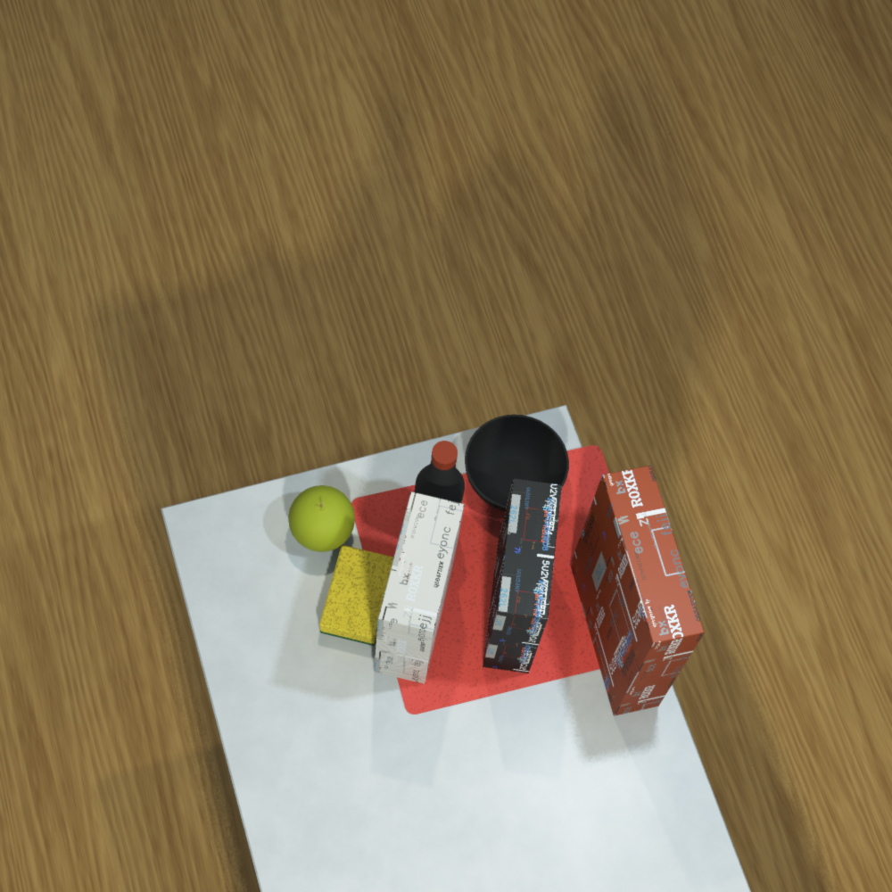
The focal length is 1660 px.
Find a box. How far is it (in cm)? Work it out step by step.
Position in the image: (417, 587)
Edges: (388, 580), (445, 594)
Span in the image = sqrt((445 - 388)**2 + (594 - 580)**2) = 59 px
True span ~ 6.7 cm
Distance = focal length * true span / span in the image = 1660 * 6.7 / 59 = 188.5 cm
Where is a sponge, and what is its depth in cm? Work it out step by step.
Position in the image: (356, 595)
Edges: (346, 639), (367, 550)
Span in the image = sqrt((367 - 346)**2 + (639 - 550)**2) = 91 px
True span ~ 11.5 cm
Distance = focal length * true span / span in the image = 1660 * 11.5 / 91 = 209.8 cm
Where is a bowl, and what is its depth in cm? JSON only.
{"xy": [513, 457], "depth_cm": 216.8}
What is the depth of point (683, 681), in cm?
268.6
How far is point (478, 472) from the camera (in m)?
2.145
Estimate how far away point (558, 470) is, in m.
2.136
